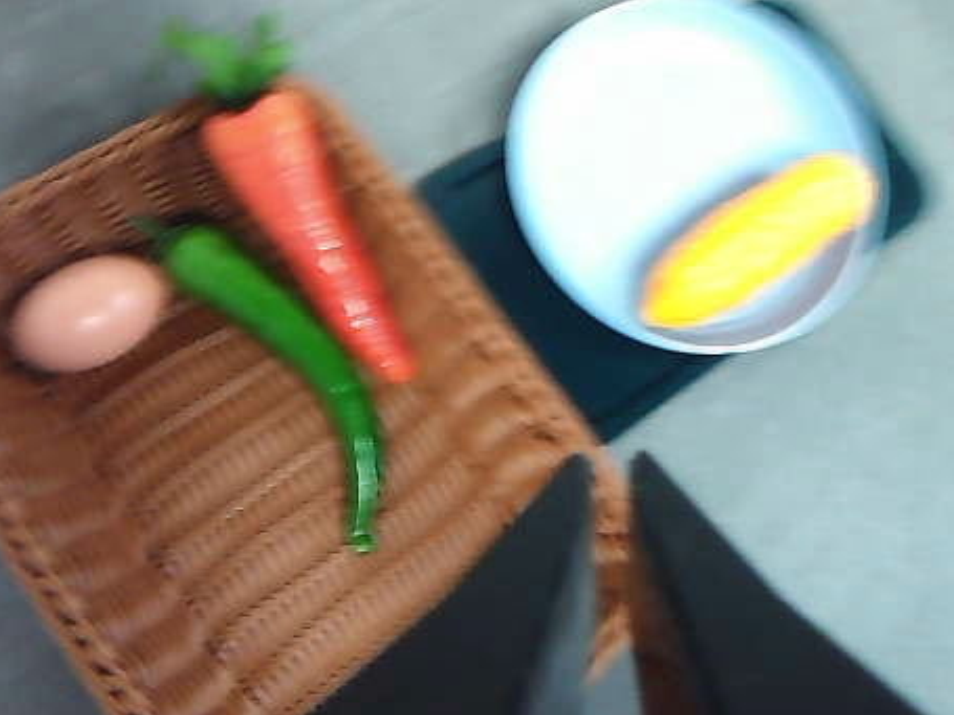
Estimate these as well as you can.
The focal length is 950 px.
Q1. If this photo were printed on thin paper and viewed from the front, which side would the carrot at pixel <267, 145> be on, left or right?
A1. left

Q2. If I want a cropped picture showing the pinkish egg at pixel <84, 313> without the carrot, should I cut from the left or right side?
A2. right

